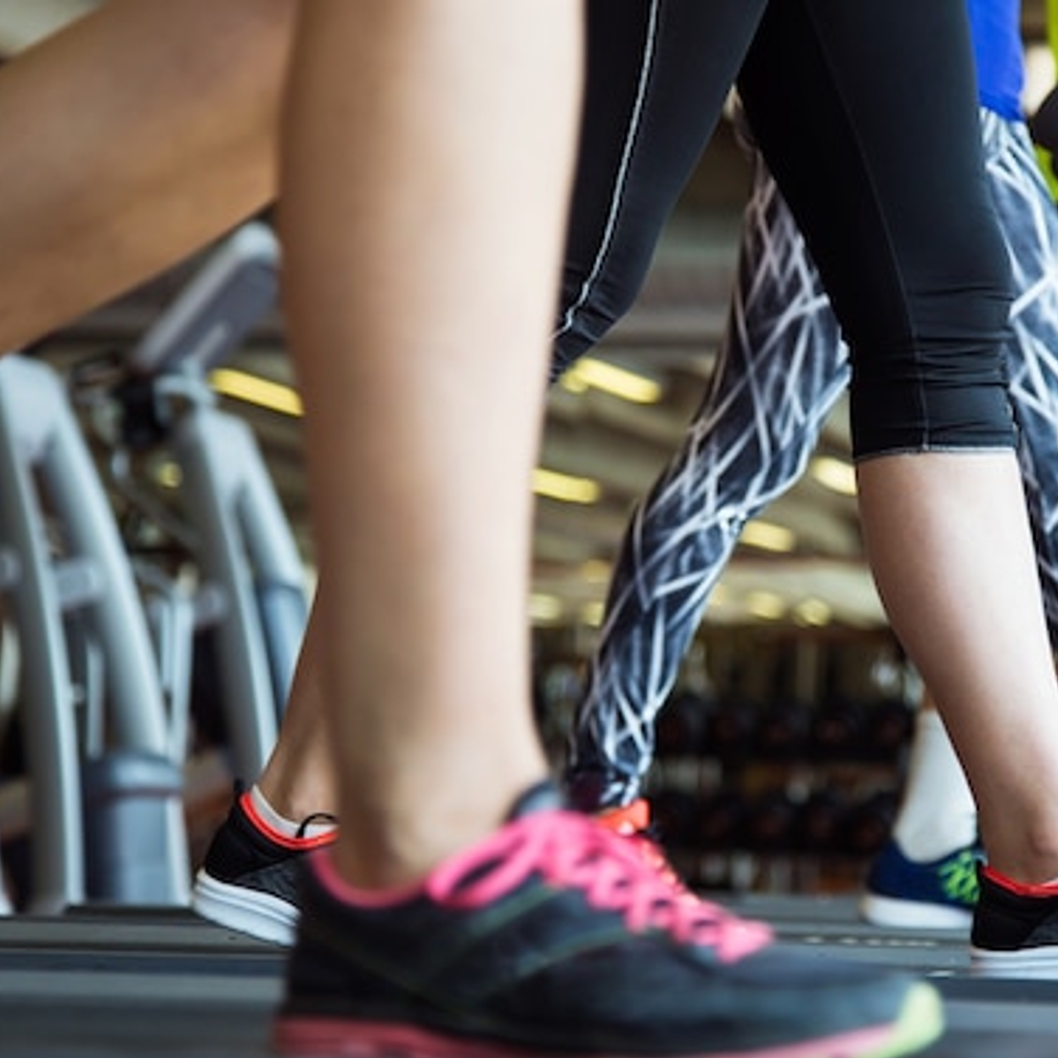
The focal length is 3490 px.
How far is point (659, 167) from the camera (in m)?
2.098
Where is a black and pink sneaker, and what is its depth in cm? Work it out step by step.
Position in the image: (578, 974)
Edge pixels: (296, 946), (938, 1008)
Size in the image = √((938 - 296)² + (1008 - 946)²) = 645 px
Actual size ≈ 26.9 cm
Distance from the camera = focal length × actual size / size in the image = 3490 × 26.9 / 645 = 145.6 cm
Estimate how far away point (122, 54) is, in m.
1.770
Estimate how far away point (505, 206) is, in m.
1.468
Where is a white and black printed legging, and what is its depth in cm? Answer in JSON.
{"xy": [780, 443], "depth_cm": 280.9}
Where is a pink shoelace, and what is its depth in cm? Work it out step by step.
Position in the image: (595, 879)
Edge pixels: (451, 859), (769, 929)
Size in the image = √((769 - 451)² + (929 - 859)²) = 326 px
Actual size ≈ 13.8 cm
Distance from the camera = focal length × actual size / size in the image = 3490 × 13.8 / 326 = 147.7 cm
